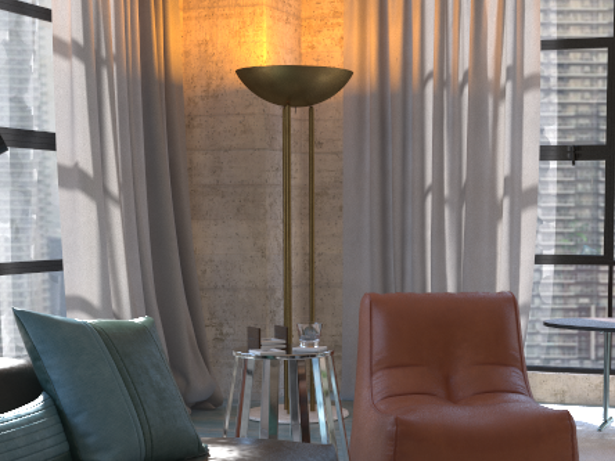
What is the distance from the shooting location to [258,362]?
281 inches

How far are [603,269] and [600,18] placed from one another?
1405 millimetres

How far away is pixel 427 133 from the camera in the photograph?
7086 millimetres

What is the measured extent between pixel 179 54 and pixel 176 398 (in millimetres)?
3709

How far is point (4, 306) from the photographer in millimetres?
5861

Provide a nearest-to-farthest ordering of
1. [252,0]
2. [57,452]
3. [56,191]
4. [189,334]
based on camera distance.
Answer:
1. [57,452]
2. [56,191]
3. [189,334]
4. [252,0]

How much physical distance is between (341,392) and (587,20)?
2.55m

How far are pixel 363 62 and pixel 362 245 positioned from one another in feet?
3.48

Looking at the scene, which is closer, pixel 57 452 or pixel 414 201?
pixel 57 452

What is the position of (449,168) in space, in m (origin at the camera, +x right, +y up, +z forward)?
(0.81, 0.35, 6.99)

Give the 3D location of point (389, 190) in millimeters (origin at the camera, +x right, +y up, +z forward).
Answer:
(485, 233, 7234)

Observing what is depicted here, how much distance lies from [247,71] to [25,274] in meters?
1.51

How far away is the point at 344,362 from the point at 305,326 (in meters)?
2.97

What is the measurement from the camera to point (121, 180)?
6.34m

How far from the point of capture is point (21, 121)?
236 inches

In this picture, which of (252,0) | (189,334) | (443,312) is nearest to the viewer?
(443,312)

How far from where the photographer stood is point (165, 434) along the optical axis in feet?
11.1

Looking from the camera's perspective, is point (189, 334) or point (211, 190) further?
point (211, 190)

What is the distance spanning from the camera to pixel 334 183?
7.49 m

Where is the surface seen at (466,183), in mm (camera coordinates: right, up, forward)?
(890, 263, 6891)

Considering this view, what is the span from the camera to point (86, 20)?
6.10 m

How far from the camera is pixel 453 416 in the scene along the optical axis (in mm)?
4471

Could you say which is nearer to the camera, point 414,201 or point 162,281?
point 162,281
